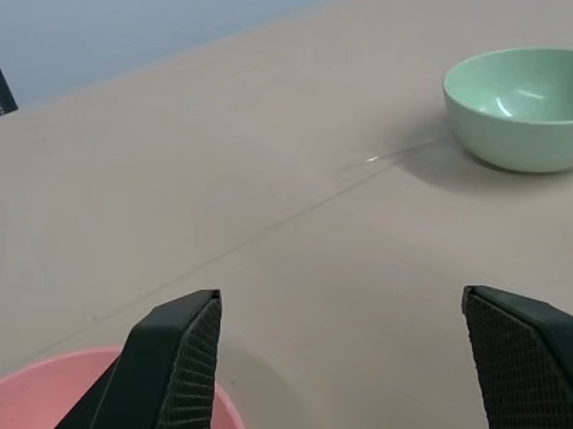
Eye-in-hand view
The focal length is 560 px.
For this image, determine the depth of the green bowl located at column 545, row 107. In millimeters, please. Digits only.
432

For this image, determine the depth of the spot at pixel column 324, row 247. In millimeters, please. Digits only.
360

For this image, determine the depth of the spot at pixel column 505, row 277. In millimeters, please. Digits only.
310

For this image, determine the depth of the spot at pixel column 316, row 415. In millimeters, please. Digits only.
255

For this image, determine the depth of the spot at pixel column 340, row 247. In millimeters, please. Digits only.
357

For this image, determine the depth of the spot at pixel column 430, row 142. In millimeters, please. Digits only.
448

